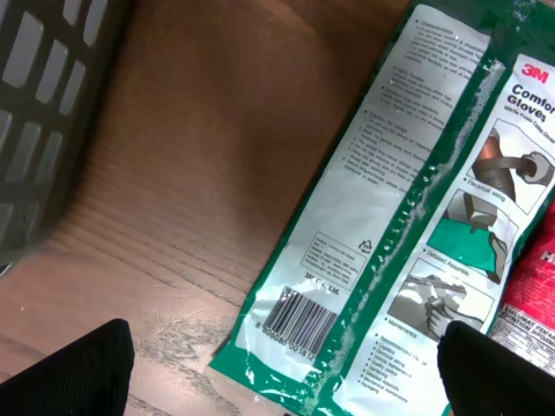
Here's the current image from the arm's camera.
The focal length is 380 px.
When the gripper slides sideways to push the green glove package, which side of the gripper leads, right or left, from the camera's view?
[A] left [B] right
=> B
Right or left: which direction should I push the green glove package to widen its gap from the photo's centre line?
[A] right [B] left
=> A
